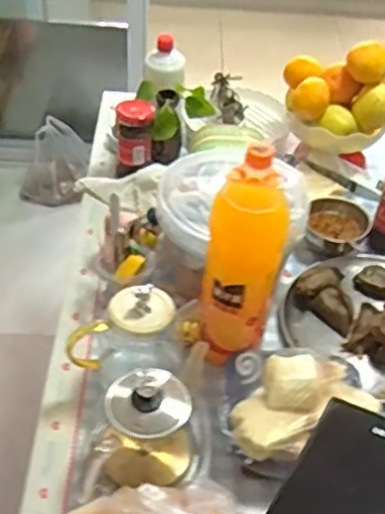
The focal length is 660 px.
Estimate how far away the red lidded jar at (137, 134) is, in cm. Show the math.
Edge pixels: (135, 98), (135, 170)
Physical size ≈ 12.2 cm
Apparent size = 170 − 98 = 72 px
Distance from the camera = focal length × physical size ÷ apparent size = 660 × 12.2 ÷ 72 = 111.8 cm
